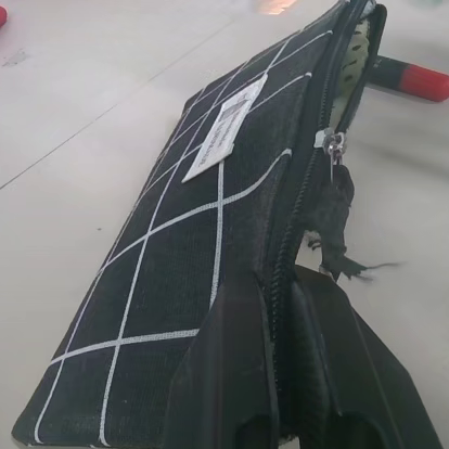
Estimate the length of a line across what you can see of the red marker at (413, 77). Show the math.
True size ≈ 1.9 cm
Edge pixels: (409, 94), (416, 65)
Size in pixels = √((416 − 409)² + (94 − 65)²) = 30 px
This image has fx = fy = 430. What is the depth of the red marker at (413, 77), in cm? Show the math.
Distance from the camera = focal length × true size / size in pixels = 430 × 1.9 / 30 = 27.2 cm
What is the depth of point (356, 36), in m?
0.148
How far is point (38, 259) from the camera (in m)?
0.214
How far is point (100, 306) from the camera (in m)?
0.162
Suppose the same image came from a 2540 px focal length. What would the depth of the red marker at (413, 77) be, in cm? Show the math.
Distance from the camera = focal length × true size / size in pixels = 2540 × 1.9 / 30 = 160.9 cm
